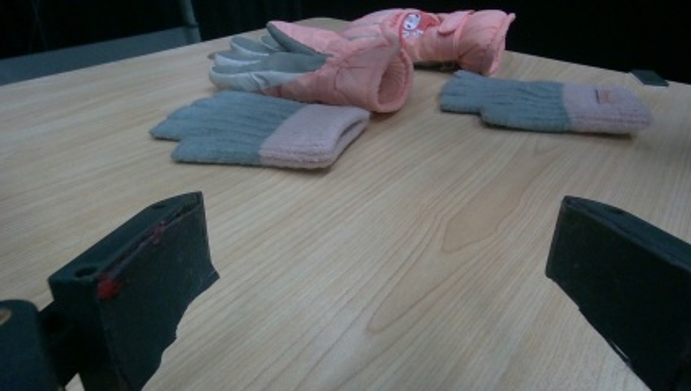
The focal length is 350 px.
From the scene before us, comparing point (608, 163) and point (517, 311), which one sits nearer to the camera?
point (517, 311)

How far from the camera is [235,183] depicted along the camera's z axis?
0.22m

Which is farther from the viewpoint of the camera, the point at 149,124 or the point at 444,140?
the point at 149,124

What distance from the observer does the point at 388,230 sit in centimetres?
18.7

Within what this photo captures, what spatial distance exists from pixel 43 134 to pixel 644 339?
0.38 meters

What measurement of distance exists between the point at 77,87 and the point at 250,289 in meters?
0.36

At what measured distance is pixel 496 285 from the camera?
157mm

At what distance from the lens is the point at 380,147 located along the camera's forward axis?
259mm

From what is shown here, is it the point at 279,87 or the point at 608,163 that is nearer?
the point at 608,163

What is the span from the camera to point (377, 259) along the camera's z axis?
0.17 metres

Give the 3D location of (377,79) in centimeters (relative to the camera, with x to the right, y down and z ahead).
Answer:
(2.5, -8.7, 26.6)

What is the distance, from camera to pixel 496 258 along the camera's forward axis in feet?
0.56

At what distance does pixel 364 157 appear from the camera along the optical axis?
0.25 meters

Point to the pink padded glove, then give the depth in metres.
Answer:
(326, 69), 0.292 metres

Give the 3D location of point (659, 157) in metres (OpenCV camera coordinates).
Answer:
(0.222, -0.027, 0.246)

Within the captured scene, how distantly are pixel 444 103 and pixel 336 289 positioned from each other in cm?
21.0

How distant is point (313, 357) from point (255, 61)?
0.959 ft

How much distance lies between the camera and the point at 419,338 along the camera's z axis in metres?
0.14
